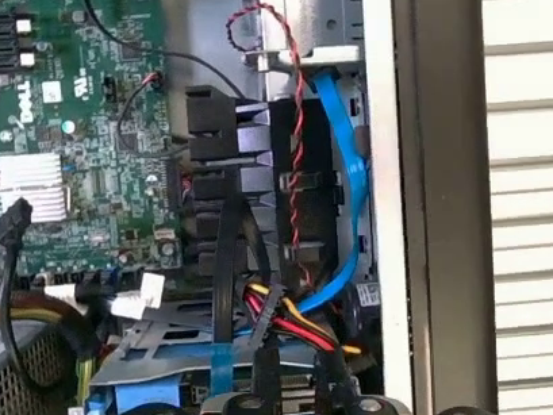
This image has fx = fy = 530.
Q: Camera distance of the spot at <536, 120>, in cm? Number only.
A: 38.9
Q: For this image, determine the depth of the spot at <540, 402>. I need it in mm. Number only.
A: 404
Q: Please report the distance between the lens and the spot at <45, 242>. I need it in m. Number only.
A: 0.352
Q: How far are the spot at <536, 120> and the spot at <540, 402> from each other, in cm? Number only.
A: 21.1
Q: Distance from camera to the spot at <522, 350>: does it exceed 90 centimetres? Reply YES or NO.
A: NO.
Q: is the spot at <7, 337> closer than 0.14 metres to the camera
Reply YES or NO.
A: NO.
